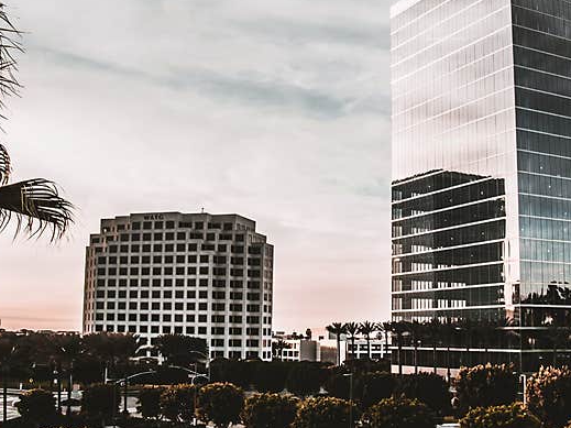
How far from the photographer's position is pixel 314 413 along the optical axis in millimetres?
51225

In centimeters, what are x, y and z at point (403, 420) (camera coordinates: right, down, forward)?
(737, 1294, 4529)

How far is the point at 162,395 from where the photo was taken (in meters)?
71.4

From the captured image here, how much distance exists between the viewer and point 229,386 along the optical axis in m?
65.7

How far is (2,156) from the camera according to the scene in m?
7.40

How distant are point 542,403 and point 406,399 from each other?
17.2 m

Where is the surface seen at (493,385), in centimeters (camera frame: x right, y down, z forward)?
(1949, 1608, 6779)

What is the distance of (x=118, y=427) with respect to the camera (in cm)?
7359

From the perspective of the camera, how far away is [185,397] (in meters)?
68.6

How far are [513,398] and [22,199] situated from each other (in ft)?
225

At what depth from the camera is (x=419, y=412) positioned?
151 feet

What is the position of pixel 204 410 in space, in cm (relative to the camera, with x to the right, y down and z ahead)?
(-711, 1723, 6391)

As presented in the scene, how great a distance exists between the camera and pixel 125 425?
245ft

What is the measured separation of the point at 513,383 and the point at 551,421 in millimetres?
11023

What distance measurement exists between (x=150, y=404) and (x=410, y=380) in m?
27.4

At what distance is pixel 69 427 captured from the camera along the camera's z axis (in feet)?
222
